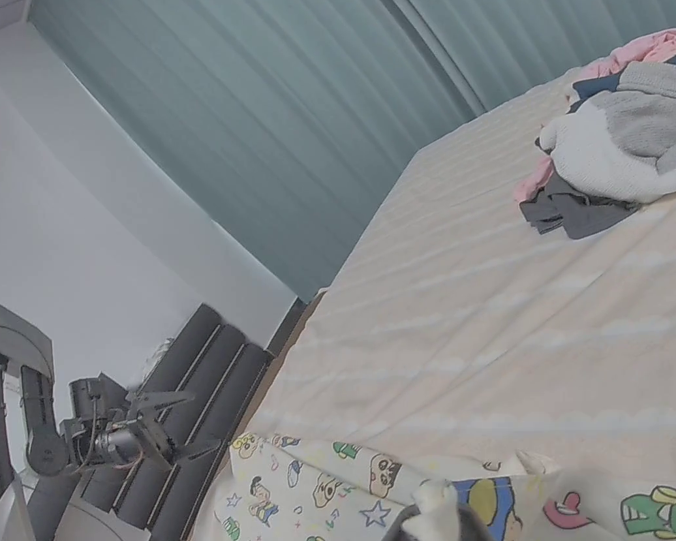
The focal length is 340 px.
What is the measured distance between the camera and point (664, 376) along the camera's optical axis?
0.147 meters

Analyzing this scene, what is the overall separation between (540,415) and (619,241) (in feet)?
0.647

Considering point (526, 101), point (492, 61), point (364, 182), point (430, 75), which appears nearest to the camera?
point (526, 101)

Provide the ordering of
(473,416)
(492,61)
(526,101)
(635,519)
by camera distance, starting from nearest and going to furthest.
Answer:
(635,519) → (473,416) → (526,101) → (492,61)

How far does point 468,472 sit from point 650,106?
1.365 ft

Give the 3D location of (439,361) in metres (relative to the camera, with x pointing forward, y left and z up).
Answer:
(0.335, -0.105, -0.095)

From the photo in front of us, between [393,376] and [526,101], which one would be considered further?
[526,101]

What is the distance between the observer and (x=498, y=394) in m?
0.244

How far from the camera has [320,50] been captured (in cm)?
137.4

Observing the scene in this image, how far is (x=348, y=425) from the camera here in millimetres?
375

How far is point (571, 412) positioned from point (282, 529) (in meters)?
0.312

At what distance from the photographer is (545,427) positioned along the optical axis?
192 mm

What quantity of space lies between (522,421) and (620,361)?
0.289 ft

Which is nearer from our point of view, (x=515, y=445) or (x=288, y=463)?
(x=515, y=445)

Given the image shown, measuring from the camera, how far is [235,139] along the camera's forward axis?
5.942 ft

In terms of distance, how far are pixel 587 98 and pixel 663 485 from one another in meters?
0.471

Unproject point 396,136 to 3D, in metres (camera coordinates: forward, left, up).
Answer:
(1.494, -0.241, 0.610)

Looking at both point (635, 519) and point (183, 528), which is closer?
point (635, 519)

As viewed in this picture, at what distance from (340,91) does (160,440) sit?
1.466 m

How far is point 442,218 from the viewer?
63.0 cm

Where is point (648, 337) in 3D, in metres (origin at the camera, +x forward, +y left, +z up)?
(0.174, -0.221, -0.041)

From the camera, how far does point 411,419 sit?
295 mm

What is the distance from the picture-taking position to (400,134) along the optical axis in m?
1.477
